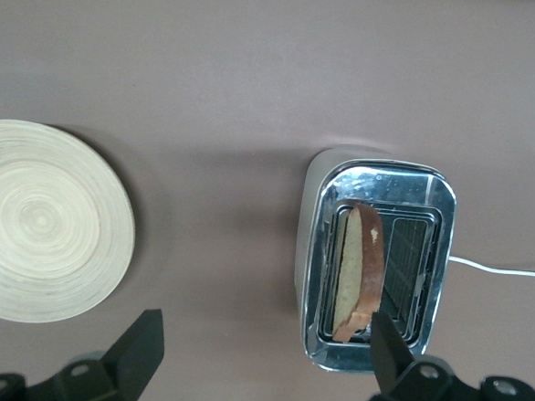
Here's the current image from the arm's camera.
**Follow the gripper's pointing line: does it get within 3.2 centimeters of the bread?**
no

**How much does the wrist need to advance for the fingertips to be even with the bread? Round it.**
13 centimeters

